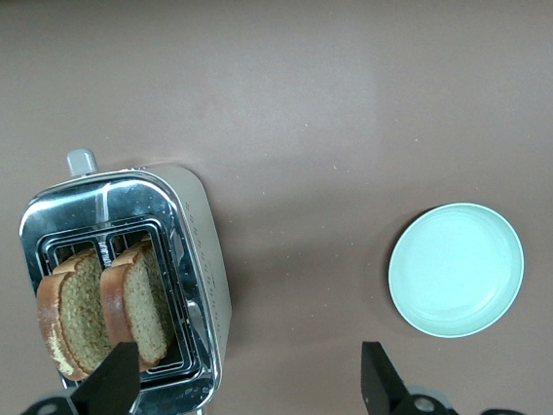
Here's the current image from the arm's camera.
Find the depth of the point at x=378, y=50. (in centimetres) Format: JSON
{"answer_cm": 50.9}

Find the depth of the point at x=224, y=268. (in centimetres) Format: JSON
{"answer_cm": 51.1}

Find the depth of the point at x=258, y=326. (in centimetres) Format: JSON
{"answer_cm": 55.4}

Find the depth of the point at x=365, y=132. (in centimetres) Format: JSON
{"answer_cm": 52.3}

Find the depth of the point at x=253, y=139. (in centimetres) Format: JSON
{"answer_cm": 51.7}

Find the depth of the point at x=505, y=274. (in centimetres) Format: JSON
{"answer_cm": 55.2}

